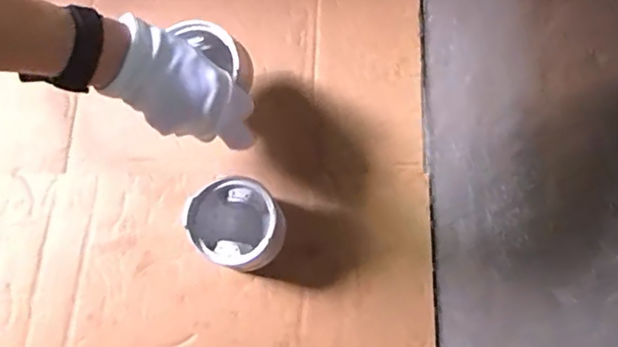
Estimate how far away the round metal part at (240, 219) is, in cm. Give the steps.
Opposite edges: (183, 223), (286, 223)
Actual size ≈ 10.4 cm
Apparent size = 286 − 183 = 103 px
Focal length ≈ 570 px
Depth = focal length × actual size ÷ apparent size = 570 × 10.4 ÷ 103 = 57.6 cm
